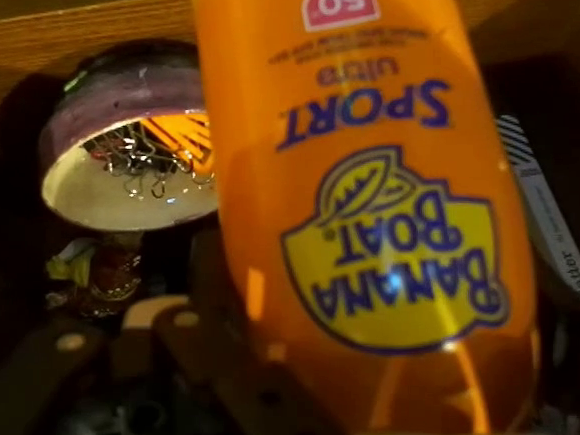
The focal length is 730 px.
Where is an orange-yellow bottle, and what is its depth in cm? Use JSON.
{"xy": [370, 211], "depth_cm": 12.8}
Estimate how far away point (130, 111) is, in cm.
29.4
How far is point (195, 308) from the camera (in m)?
0.13
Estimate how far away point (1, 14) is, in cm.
29.2
